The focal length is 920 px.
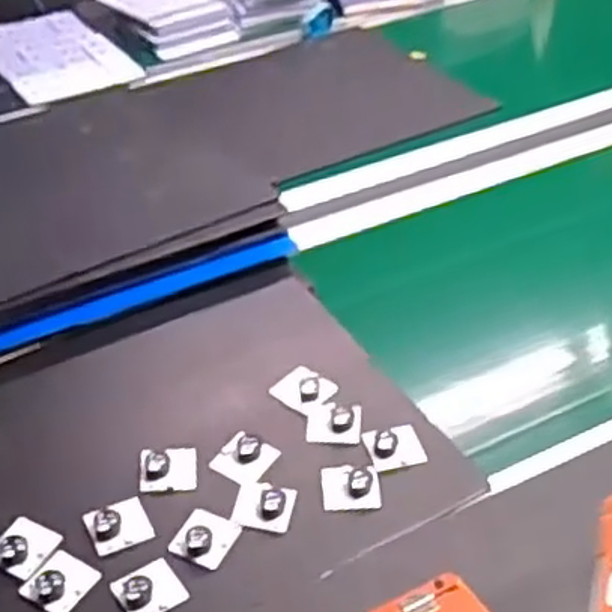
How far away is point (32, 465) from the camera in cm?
80.2

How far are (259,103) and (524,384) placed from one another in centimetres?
62.4

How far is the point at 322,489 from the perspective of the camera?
2.517 ft

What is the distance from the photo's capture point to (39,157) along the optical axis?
1126 mm

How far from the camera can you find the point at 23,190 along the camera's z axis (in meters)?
1.10

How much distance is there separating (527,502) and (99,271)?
467 millimetres

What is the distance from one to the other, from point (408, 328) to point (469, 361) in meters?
0.11

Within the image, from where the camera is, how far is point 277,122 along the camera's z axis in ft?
3.97

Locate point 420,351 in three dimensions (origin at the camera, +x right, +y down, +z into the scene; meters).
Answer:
(0.172, 0.071, 1.390)

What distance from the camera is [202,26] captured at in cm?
152.7

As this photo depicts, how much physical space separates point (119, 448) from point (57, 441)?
0.207ft

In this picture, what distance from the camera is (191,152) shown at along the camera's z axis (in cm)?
113.9

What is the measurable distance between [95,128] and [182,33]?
416mm

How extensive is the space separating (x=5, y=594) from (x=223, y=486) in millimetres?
197

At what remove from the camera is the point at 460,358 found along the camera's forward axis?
1.39 meters

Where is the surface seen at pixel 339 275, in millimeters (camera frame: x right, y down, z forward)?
(48, -40, 1363)

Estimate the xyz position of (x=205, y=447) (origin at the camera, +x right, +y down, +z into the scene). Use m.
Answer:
(-0.090, 0.127, 0.807)

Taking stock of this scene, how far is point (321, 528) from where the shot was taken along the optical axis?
74.2cm
